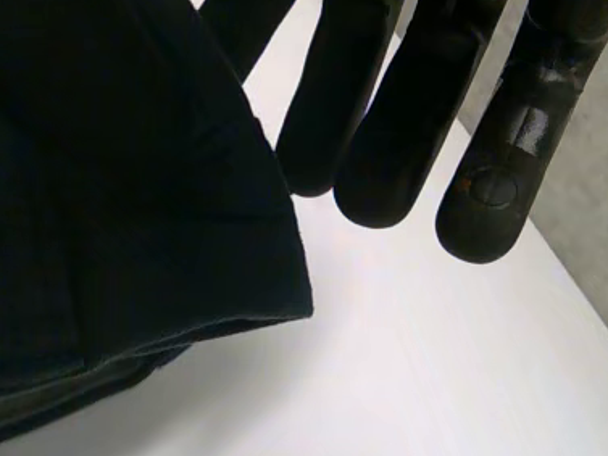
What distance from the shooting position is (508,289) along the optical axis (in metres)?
0.44

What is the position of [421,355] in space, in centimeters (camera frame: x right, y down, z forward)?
(5.4, 5.8, 29.1)

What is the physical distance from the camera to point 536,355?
0.40 meters

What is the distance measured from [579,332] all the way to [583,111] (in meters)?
0.20

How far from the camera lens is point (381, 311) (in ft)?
0.94

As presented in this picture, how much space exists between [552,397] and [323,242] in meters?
0.19

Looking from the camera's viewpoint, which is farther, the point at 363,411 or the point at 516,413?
the point at 516,413

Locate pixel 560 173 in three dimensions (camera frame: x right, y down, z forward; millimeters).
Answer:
(233, -50, 584)

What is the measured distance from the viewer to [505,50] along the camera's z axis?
583 millimetres

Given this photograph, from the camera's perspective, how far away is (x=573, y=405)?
40.2 centimetres

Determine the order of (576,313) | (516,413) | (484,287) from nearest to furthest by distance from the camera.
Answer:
(516,413)
(484,287)
(576,313)

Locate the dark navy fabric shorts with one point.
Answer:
(16, 184)

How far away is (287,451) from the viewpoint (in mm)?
196

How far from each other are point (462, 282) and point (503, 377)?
0.06 meters

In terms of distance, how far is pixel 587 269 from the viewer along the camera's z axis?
587 mm

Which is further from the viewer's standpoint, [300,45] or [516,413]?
[300,45]

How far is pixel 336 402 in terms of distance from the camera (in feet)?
0.74

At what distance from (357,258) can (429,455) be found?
9.5 cm
